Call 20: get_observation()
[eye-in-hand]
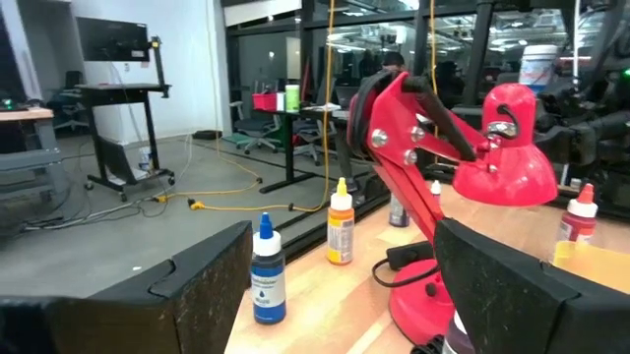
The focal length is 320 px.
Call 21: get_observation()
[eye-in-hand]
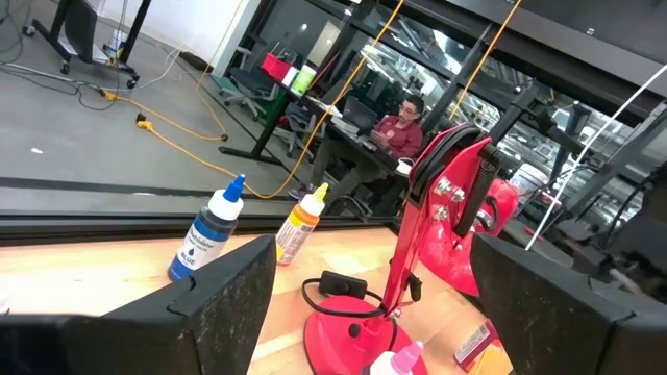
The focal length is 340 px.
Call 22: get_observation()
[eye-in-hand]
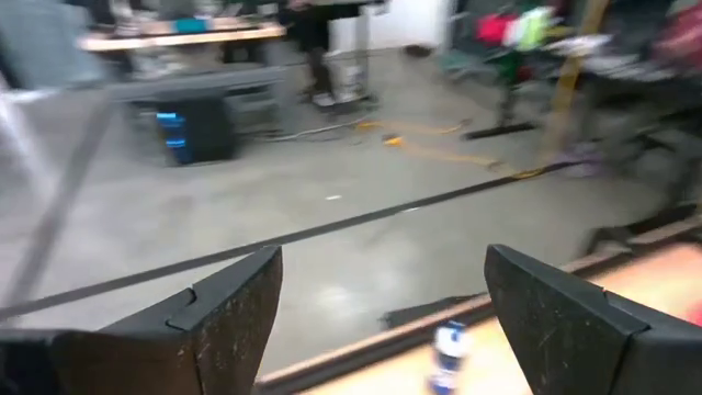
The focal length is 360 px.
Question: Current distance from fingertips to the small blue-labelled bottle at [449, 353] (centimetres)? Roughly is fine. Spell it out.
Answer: Thirty-two centimetres.

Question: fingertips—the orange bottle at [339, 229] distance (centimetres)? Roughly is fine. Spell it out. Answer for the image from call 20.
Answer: Thirty-two centimetres.

